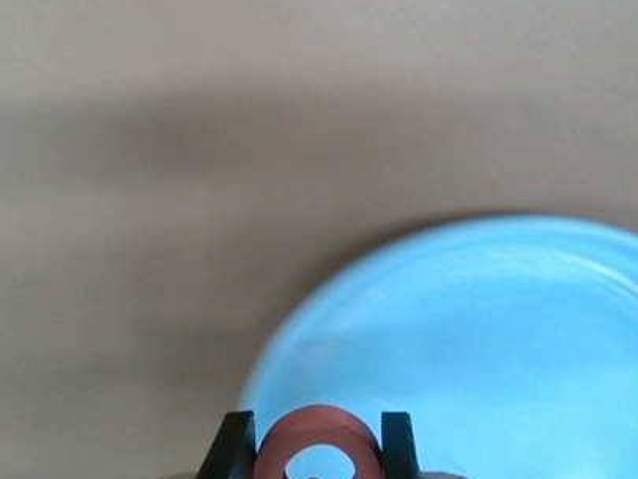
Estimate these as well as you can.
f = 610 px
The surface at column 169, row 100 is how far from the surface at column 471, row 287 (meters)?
About 0.120 meters
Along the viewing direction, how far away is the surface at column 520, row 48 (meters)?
About 0.191 meters
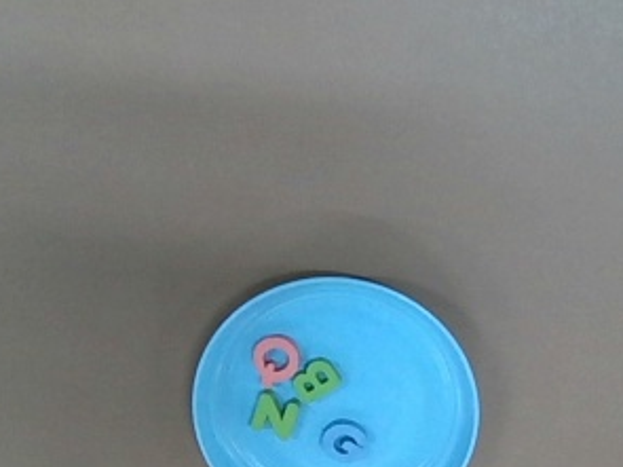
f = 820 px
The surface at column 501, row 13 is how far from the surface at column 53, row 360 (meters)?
About 0.392 meters
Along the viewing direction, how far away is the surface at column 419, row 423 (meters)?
About 0.569 meters
